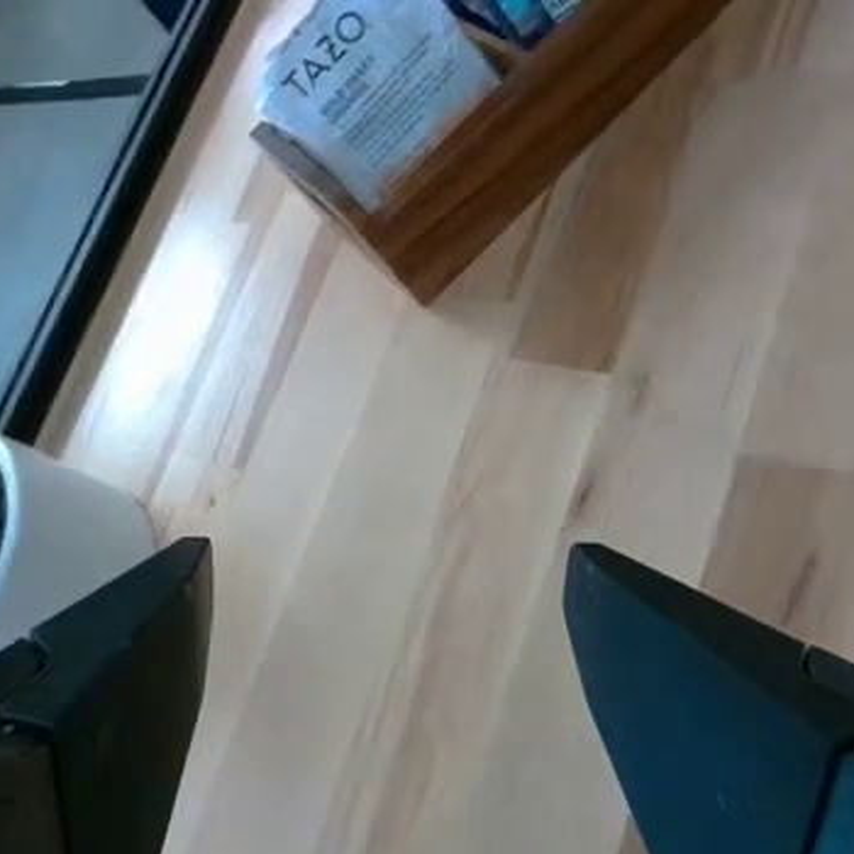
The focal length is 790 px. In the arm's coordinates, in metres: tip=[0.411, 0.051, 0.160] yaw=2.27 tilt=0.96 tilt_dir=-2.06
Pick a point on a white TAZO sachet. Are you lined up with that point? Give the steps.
White TAZO sachet: pixel (364, 86)
Where the gripper would land if lowered vertically: (620, 742)
Offset right in the image ≈ -0.034 m
Offset up in the image ≈ 0.207 m
Image right, in the arm's axes = (cos(yaw), sin(yaw)) = (cos(2.27), sin(2.27)) = (-0.644, 0.765)
Image up, in the arm's axes = (-sin(yaw), cos(yaw)) = (-0.765, -0.644)
Move = offset right · image right + offset up · image up = -0.034 · (-0.644, 0.765) + 0.207 · (-0.765, -0.644) = (-0.136, -0.159) m
Goal = tip + move = (0.411, 0.051) + (-0.136, -0.159) = (0.275, -0.108) m
Length of the move = √((-0.136)² + (-0.159)²) = 0.209 m
Lined up (within 0.02 m)? 0.209 ≥ 0.02, so no
